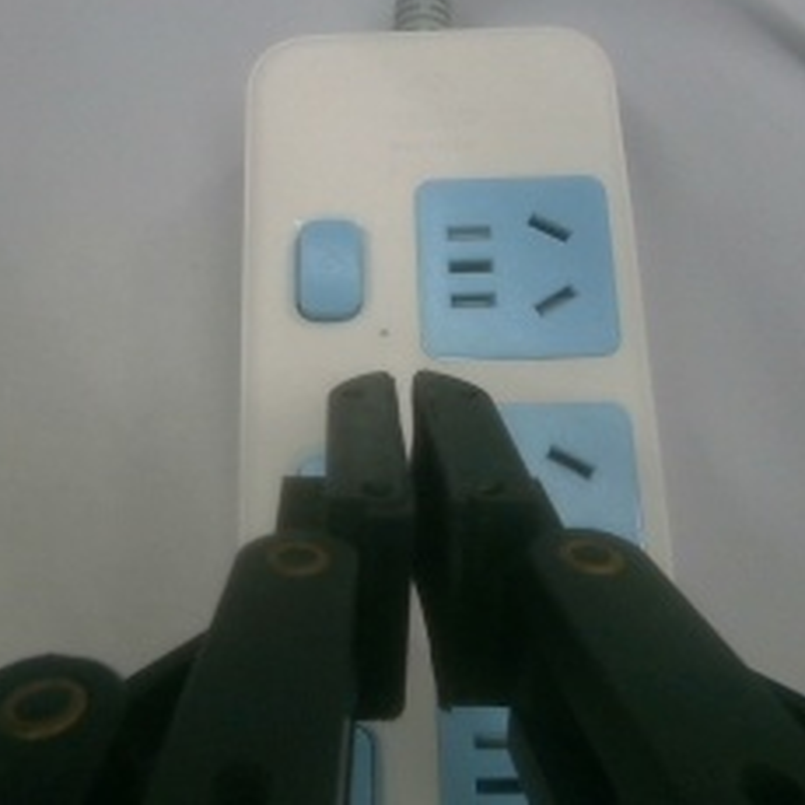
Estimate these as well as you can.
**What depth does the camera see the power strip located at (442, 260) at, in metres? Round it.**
around 0.14 metres

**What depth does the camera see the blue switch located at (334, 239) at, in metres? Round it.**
around 0.14 metres

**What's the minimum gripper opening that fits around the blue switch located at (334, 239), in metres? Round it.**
around 0.01 metres

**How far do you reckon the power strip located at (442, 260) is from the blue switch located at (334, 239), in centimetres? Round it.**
around 2 centimetres

